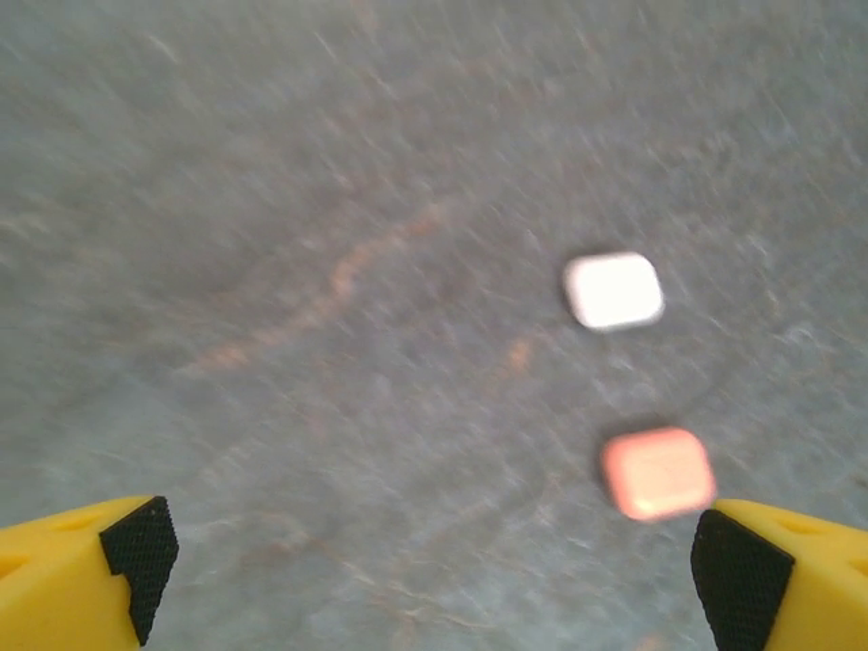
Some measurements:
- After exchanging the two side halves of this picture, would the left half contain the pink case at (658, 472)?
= yes
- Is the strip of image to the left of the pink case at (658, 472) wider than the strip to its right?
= yes
